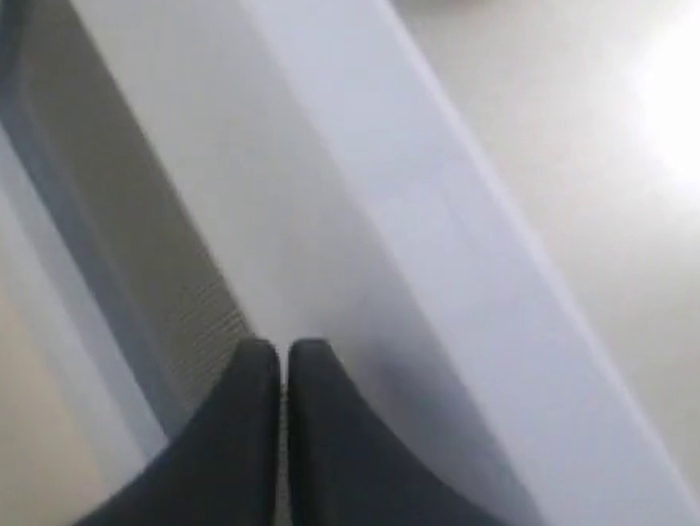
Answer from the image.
Estimate, in the real 3D scene, the distance from point (65, 254) to point (650, 419). [centimetres] No need to be exact.
35 cm
Estimate, in the real 3D scene, the distance from point (105, 235) to point (439, 510). [centimetres] No need to be exact.
21 cm
Estimate, in the real 3D scene, the distance from point (551, 121) to point (423, 468). [centimetres] No need to be exact.
48 cm
Which sits in front relative to the camera, point (423, 468) or point (105, 235)?
point (423, 468)
